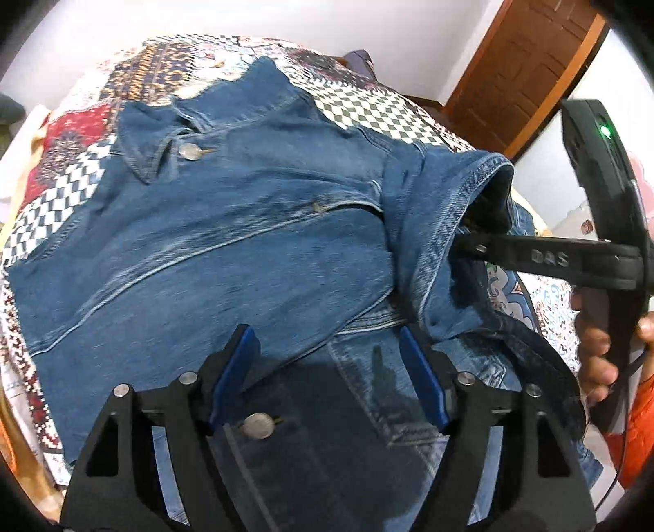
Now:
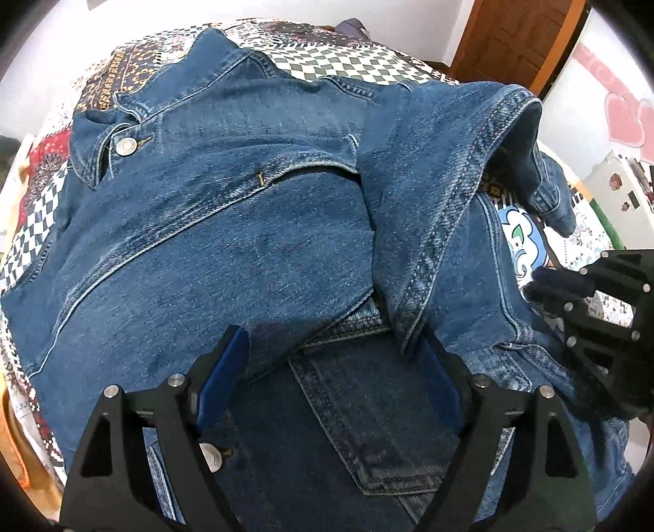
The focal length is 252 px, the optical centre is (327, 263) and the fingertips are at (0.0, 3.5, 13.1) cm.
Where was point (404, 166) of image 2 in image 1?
[417, 208]
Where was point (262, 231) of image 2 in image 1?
[314, 245]
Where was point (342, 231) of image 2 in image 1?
[371, 252]
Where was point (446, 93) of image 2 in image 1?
[450, 158]
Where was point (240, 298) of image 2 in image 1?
[295, 293]
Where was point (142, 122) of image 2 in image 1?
[205, 132]
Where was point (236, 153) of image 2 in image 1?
[298, 183]
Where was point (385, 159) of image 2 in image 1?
[405, 202]
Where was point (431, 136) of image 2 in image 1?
[436, 188]
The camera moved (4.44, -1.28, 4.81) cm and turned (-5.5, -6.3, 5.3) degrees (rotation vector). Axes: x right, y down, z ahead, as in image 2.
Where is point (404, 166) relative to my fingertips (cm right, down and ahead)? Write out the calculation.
Same point in image 1: (417, 208)
Lens distortion: small
Without the rotation = (417, 208) rotated by (5.5, 6.3, -5.3) degrees = (446, 169)
Shift in x = 446 - 404 = 42 px
Pixels from centre = 446 - 327 = 119 px
Depth = (focal length × move right - pixels from centre × move ahead) / shift = (252 × 4.44 - 119 × 4.81) / 42 = (1118.88 - 572.39) / 42 = 546.49 / 42 = 13.0 cm
Right of the camera ≈ 4.3 cm
Down from the camera ≈ -5.5 cm
Offset = (right, down, depth) - fingertips = (4.3, -5.5, 13.0) - (0.0, 3.5, 13.1) = (4.3, -9.0, -0.1) cm
Would the fingertips close on that exact spot? no
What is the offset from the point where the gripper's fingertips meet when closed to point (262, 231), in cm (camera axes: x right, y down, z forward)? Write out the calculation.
Same point in image 1: (314, 245)
Lens distortion: small
Without the rotation = (314, 245) rotated by (5.5, 6.3, -5.3) degrees = (339, 220)
Shift in x = 339 - 262 = 77 px
Pixels from centre = 339 - 327 = 12 px
Depth = (focal length × move right - pixels from centre × move ahead) / shift = (252 × 4.44 - 12 × 4.81) / 77 = (1118.88 - 57.72) / 77 = 1061.16 / 77 = 13.8 cm
Right of the camera = (x - centre x) × depth / focal length = (262 - 327) × 13.8 / 252 = -3.6 cm
Down from the camera = (y - centre y) × depth / focal length = (231 - 263) × 13.8 / 252 = -1.8 cm
Offset = (right, down, depth) - fingertips = (-3.6, -1.8, 13.8) - (0.0, 3.5, 13.1) = (-3.6, -5.3, 0.7) cm
Would the fingertips close on that exact spot? no
